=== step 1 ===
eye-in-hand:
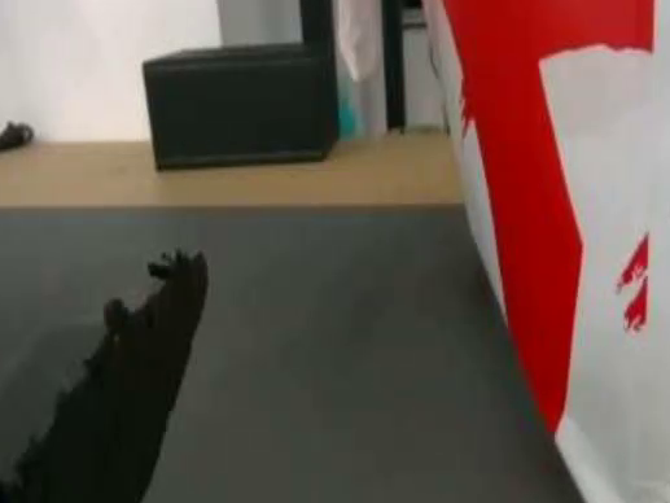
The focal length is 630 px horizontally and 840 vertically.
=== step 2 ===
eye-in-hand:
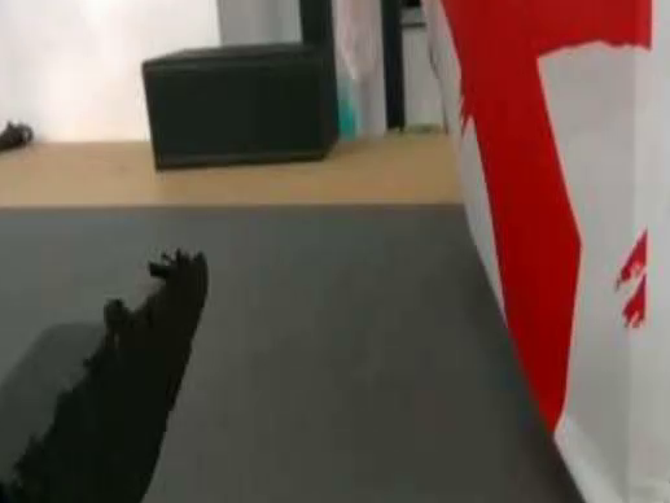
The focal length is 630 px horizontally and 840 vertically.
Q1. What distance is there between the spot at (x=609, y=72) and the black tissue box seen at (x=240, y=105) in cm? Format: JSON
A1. {"result_cm": 59.3}

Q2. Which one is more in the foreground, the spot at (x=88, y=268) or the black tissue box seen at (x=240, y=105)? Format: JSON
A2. {"result": "spot at (x=88, y=268)"}

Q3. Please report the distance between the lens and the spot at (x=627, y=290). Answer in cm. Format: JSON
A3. {"result_cm": 18.9}

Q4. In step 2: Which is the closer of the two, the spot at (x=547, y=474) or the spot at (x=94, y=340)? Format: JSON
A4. {"result": "spot at (x=94, y=340)"}

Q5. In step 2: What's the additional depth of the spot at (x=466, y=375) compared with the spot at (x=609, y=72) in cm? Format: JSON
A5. {"result_cm": 16.0}

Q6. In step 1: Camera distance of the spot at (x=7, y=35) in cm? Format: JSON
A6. {"result_cm": 98.6}

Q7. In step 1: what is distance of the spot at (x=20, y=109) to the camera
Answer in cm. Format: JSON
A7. {"result_cm": 101.0}

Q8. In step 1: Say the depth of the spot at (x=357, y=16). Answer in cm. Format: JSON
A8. {"result_cm": 27.8}

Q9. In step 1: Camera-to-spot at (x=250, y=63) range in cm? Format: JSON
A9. {"result_cm": 72.6}

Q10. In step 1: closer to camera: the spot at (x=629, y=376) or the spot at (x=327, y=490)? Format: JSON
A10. {"result": "spot at (x=629, y=376)"}

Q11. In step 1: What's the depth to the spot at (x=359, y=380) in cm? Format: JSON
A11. {"result_cm": 35.5}

